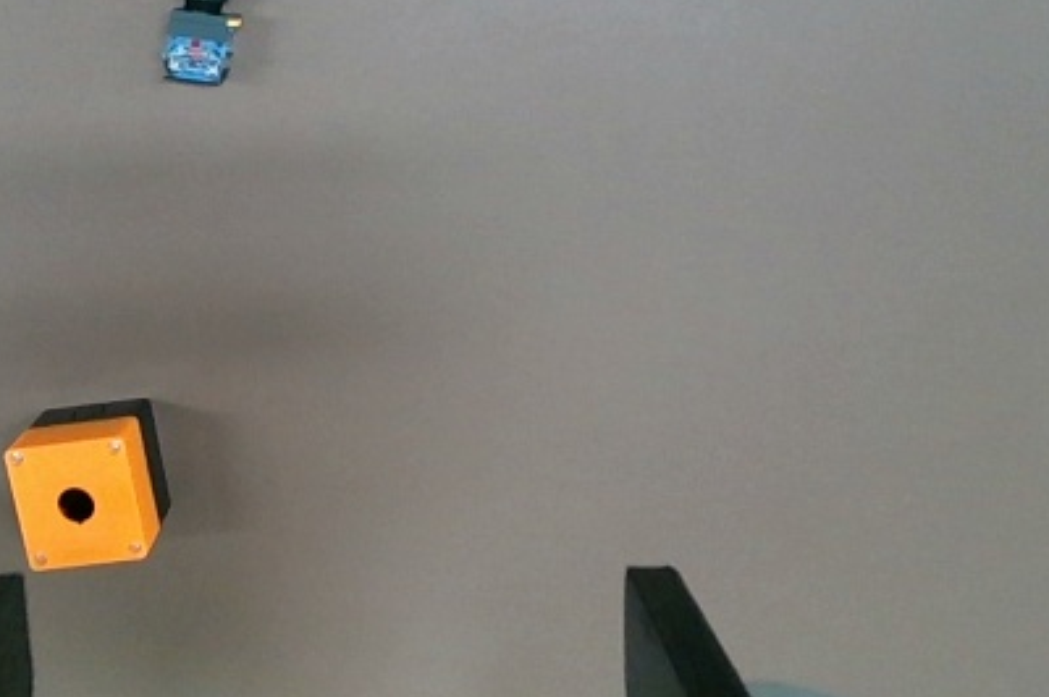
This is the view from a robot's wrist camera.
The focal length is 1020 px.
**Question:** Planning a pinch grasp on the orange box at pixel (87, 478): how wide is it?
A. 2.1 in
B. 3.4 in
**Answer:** B.

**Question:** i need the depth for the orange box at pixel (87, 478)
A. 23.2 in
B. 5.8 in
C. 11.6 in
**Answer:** A.

